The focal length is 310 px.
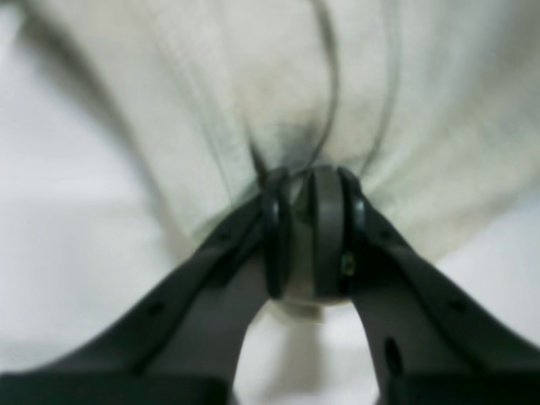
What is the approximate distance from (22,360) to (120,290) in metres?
0.06

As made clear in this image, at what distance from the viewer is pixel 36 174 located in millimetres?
136

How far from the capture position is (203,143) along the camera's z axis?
0.12 m

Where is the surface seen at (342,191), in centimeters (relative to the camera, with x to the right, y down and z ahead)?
(2.3, -0.3, 9.4)

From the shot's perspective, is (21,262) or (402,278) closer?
(402,278)

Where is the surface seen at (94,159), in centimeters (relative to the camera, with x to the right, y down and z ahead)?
(-7.0, -1.7, 13.4)

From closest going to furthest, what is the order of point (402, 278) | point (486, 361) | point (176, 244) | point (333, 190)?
1. point (486, 361)
2. point (402, 278)
3. point (333, 190)
4. point (176, 244)

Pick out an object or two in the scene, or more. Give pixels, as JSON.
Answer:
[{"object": "T-shirt", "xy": [450, 113]}]

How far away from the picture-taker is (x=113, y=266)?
0.446 feet

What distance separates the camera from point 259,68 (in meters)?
0.11

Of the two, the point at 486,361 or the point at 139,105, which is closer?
the point at 486,361

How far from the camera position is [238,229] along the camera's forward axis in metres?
0.09

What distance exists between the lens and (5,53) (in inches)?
5.29

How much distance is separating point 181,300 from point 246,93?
7.9 cm

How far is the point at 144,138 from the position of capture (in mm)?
121

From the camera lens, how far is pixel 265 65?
0.11 metres

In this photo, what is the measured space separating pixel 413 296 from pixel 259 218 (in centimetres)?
5.0
